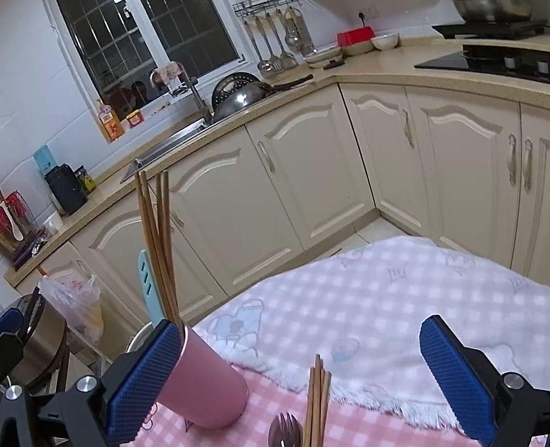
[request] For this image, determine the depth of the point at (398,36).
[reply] 1286 millimeters
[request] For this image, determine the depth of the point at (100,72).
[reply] 1341 millimeters
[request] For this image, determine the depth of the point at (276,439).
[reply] 224 millimeters
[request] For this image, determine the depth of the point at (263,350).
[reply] 324 millimeters
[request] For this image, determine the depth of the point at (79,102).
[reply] 1294 millimeters
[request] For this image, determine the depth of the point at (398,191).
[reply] 1202 millimeters
